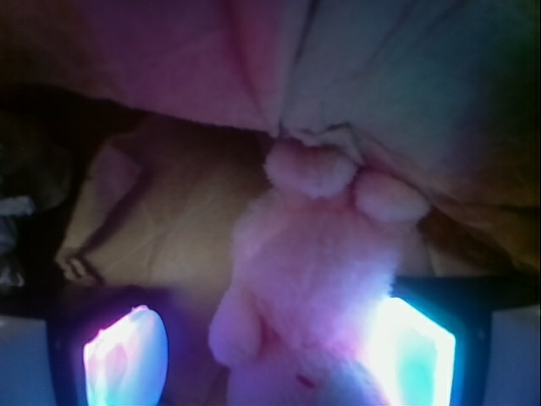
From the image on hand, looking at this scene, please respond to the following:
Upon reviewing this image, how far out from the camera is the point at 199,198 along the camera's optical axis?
7.1 cm

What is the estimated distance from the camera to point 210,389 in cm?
6.5

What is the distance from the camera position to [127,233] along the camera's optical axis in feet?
0.214

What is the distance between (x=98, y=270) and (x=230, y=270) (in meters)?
0.031

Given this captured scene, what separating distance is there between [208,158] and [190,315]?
0.039 metres

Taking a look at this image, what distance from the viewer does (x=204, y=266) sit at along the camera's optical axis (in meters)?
0.069

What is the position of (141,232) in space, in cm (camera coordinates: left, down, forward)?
(2.8, 0.6, 6.6)

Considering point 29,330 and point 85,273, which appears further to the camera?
point 85,273

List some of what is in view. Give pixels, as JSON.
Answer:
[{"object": "pink bunny", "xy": [313, 271]}]

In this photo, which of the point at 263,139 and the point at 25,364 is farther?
the point at 263,139

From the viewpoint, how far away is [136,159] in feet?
0.208

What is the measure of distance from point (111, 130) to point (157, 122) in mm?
12

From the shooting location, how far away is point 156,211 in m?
0.068

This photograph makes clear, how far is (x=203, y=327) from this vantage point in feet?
0.220

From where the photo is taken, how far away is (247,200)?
72 millimetres

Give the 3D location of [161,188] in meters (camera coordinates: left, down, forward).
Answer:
(0.024, -0.005, 0.068)
